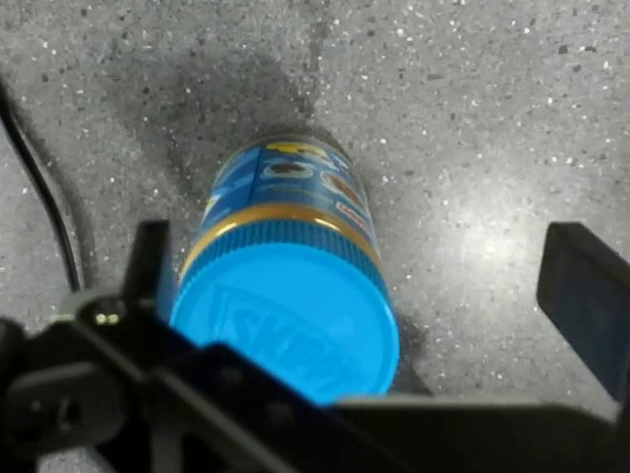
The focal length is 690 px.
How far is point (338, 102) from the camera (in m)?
0.32
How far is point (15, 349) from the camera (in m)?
0.11
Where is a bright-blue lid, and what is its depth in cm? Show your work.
Pixel: (283, 297)
Opposite edges: (200, 254), (398, 353)
Span in the image = √((398 − 200)² + (353 − 254)²) = 221 px
Real span ≈ 6.9 cm
Distance = focal length × real span ÷ span in the image = 690 × 6.9 ÷ 221 = 21.5 cm
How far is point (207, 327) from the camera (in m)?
0.22
